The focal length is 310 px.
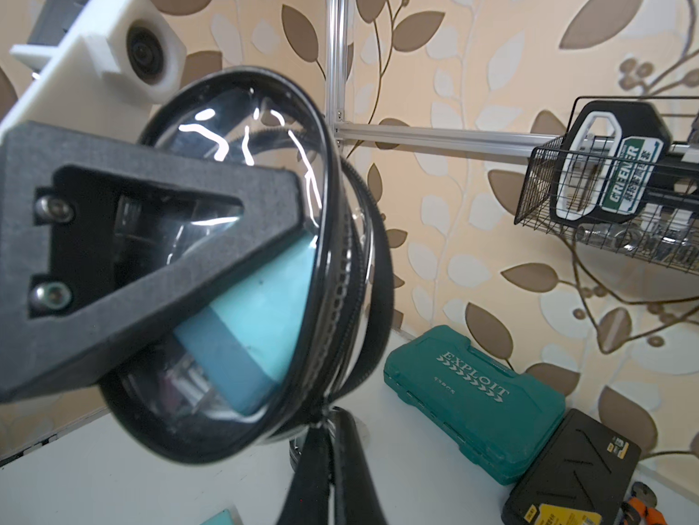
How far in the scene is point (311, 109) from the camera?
8.8cm

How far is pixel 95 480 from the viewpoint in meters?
0.407

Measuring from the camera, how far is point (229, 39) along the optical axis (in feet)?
1.749

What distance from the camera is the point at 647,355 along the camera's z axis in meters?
0.489

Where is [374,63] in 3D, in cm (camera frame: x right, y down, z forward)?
(5.0, -39.3, 65.6)

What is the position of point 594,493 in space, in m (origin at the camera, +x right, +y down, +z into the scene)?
(0.312, 0.277, 0.433)

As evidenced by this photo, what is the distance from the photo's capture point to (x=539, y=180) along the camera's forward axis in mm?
397

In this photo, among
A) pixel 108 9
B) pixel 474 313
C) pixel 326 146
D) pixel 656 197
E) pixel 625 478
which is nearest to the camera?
pixel 326 146

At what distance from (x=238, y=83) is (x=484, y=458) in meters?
0.527

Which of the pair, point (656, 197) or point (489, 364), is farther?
point (489, 364)

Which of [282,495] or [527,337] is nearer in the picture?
[282,495]

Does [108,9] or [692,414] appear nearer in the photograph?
[108,9]

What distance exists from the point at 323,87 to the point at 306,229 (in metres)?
0.733

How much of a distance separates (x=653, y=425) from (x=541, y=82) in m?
0.505

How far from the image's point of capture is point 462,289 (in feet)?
2.131

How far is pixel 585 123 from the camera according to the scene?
0.352 metres

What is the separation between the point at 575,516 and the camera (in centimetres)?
40.5

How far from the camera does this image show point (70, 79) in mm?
110

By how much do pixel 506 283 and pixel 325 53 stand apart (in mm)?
594

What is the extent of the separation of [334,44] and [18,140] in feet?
2.420

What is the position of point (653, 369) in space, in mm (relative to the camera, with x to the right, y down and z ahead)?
(435, 143, 488)

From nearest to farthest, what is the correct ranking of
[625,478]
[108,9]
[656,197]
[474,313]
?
[108,9] < [656,197] < [625,478] < [474,313]

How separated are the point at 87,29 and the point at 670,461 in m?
0.778
